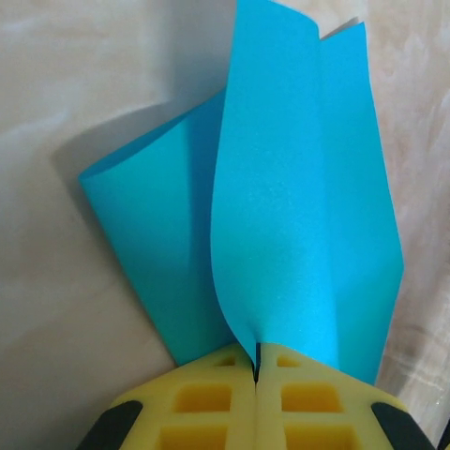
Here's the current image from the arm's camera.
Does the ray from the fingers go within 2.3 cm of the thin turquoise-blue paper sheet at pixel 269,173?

No.

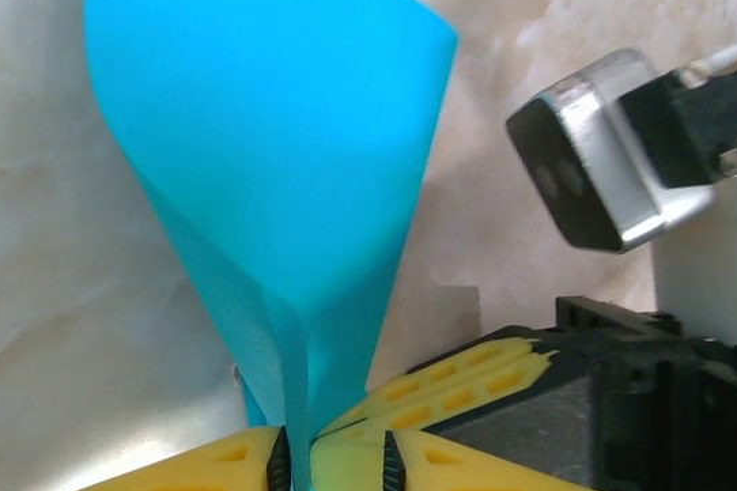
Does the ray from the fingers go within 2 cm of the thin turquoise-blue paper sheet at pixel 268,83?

No.

